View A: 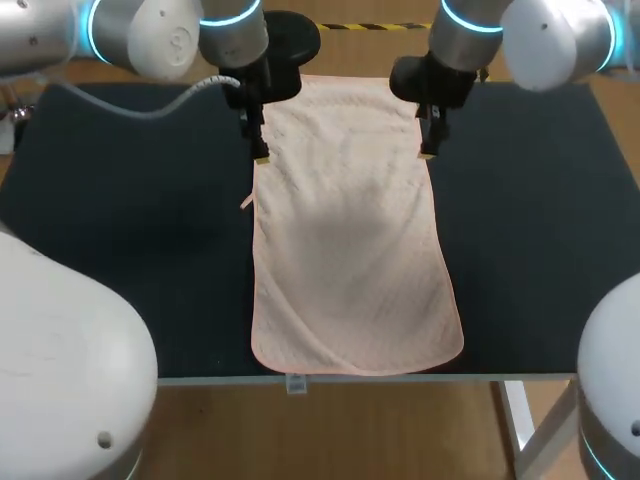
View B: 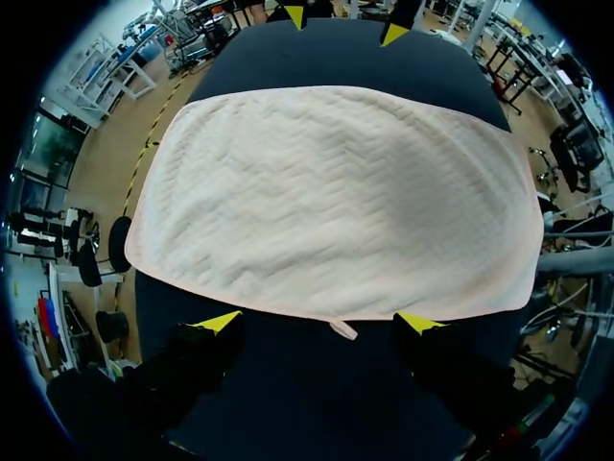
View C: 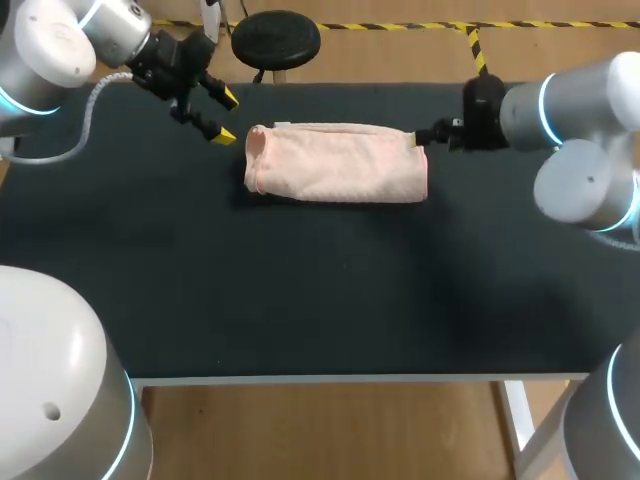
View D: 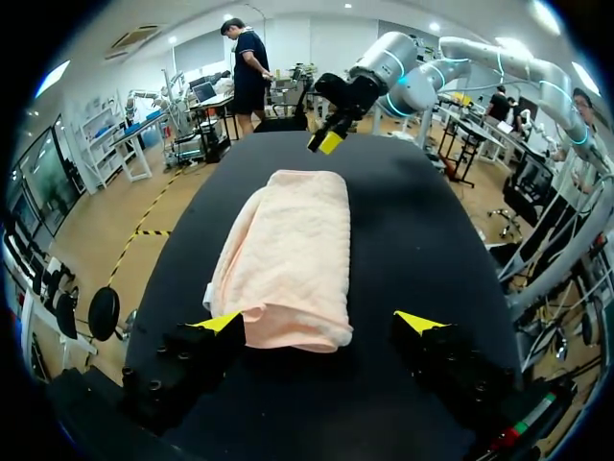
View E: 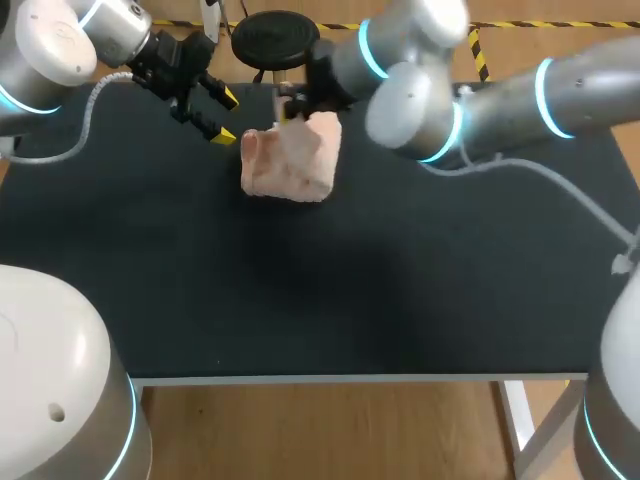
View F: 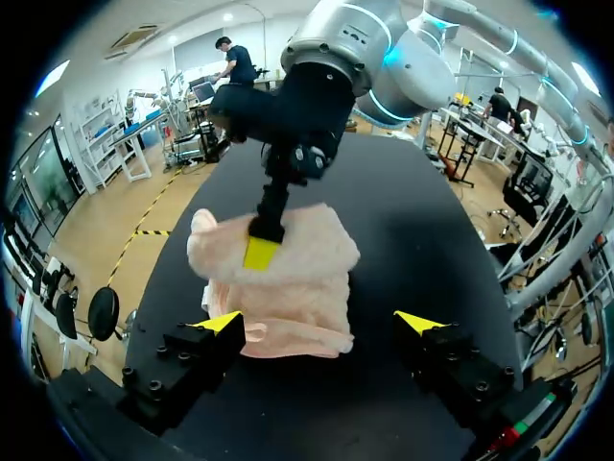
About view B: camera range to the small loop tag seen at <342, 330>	21 centimeters.
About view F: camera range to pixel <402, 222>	37 centimeters.
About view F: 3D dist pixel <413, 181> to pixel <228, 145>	232 centimeters.
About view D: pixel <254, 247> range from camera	27 centimeters.
